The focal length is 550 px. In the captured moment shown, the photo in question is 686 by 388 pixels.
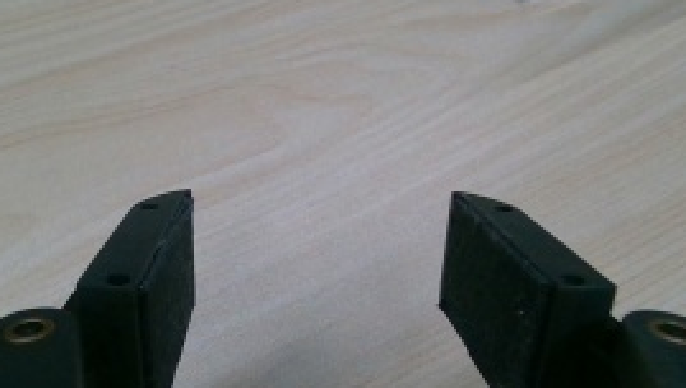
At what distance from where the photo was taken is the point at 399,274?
143mm

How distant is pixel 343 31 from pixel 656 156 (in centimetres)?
10.5

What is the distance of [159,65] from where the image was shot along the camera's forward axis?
178mm

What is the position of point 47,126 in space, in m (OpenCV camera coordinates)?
(-0.089, -0.020, 0.159)

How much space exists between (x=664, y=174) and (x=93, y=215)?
0.536 ft

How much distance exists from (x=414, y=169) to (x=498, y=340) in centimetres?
8.0

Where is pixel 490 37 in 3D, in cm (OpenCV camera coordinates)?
(5.0, -5.3, 20.1)

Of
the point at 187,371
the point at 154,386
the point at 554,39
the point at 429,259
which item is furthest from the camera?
the point at 554,39

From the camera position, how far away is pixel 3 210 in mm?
140

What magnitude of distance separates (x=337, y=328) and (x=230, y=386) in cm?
2.9

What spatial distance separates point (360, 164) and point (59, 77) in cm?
10.0

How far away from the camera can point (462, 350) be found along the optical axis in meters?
0.133

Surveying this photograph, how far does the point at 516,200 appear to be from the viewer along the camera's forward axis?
16.1cm

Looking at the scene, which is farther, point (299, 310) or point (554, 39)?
point (554, 39)

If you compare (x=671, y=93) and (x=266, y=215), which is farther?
(x=671, y=93)

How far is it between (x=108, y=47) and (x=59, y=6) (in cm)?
2.9

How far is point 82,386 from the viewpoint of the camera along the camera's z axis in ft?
0.191

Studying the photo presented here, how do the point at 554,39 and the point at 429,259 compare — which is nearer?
the point at 429,259

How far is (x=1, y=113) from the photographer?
0.524 feet

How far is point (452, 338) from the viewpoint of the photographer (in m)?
0.134

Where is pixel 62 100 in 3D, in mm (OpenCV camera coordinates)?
(-87, -29, 165)

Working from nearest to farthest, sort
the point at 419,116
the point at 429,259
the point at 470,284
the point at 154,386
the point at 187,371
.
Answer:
1. the point at 154,386
2. the point at 470,284
3. the point at 187,371
4. the point at 429,259
5. the point at 419,116

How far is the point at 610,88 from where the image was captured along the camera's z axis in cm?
19.1
